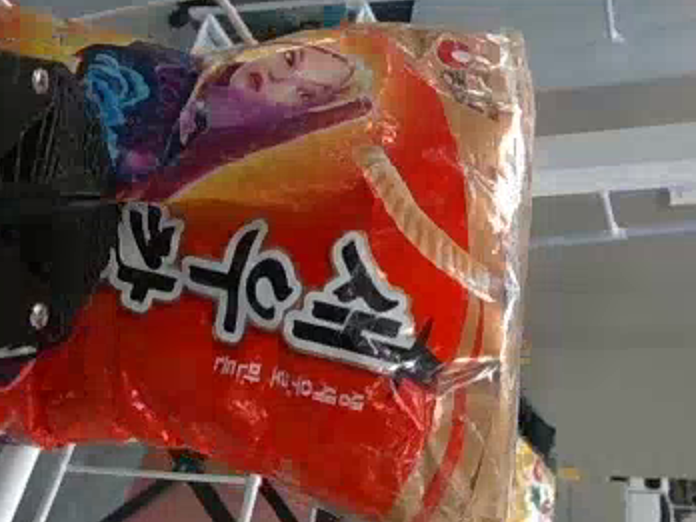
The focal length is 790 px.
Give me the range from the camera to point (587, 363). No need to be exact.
Somewhere near 163 cm.
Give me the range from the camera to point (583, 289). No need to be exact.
Somewhere near 157 cm.
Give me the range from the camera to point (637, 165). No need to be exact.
Somewhere near 25 cm.
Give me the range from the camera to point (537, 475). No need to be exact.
Somewhere near 137 cm.
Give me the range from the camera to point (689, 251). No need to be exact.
Somewhere near 148 cm.
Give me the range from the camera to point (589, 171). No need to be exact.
Somewhere near 26 cm.
